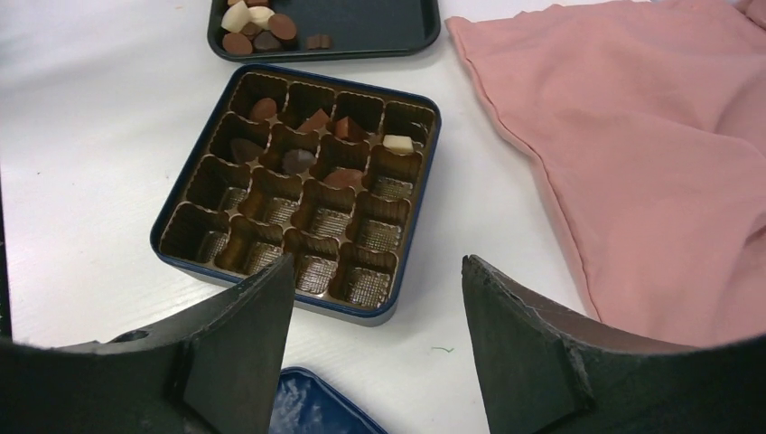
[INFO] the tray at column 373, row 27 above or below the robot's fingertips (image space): above
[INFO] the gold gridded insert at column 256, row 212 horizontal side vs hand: left
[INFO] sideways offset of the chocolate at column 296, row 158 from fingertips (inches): left 3
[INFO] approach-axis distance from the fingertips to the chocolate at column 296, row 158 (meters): 0.17
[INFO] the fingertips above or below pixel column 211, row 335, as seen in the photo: above
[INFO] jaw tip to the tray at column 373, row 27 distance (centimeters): 36
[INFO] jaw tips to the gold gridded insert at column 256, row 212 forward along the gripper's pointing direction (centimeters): 13
